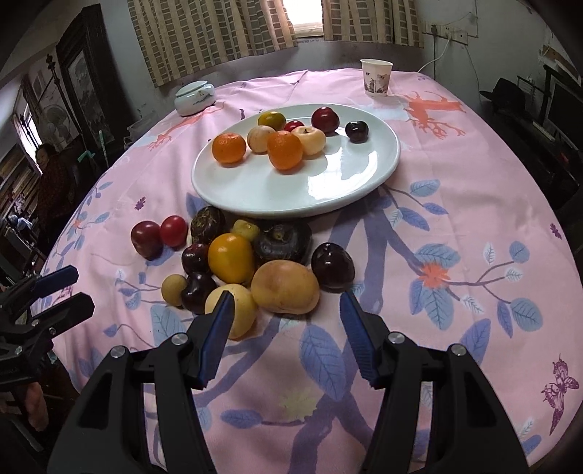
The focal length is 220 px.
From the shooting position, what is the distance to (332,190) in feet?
0.730

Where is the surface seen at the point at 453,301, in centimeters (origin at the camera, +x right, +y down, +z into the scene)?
(12.4, 4.8, 13.1)

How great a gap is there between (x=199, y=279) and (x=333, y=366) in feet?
0.386

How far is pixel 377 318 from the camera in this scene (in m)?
0.090

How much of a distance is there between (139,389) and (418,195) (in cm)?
26.4

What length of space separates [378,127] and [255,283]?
250 millimetres

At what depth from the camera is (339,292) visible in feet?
0.528

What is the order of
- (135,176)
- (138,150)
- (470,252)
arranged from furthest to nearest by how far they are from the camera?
(138,150), (135,176), (470,252)

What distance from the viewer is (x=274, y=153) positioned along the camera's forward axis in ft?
0.766

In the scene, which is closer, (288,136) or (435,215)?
(435,215)

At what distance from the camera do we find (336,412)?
0.107 meters

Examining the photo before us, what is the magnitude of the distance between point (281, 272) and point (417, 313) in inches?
4.03

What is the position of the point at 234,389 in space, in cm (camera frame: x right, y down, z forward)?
(-3.6, 10.2, 12.4)

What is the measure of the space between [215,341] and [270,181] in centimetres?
19.8

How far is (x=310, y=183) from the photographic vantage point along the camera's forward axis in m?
0.235

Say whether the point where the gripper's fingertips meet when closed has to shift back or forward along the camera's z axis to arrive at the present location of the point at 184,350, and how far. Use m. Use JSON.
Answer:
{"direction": "back", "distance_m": 0.060}

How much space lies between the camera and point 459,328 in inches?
4.60

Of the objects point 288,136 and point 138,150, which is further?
point 138,150

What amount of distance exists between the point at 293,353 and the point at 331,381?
3.3 cm

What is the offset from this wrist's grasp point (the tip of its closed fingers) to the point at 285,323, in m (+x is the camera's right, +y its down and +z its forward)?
(-0.003, 0.025, 0.026)

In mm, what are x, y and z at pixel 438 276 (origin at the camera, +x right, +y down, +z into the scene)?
(119, 30, 148)

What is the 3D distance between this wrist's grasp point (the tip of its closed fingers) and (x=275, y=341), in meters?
0.043

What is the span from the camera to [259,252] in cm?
17.2

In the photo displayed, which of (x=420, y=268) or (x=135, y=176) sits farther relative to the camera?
(x=135, y=176)

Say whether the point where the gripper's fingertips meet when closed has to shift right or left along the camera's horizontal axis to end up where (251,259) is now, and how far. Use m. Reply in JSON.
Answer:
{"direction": "left", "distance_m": 0.030}

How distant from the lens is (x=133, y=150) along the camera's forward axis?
0.475m

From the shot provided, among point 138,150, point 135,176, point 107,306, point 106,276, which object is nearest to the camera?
point 107,306
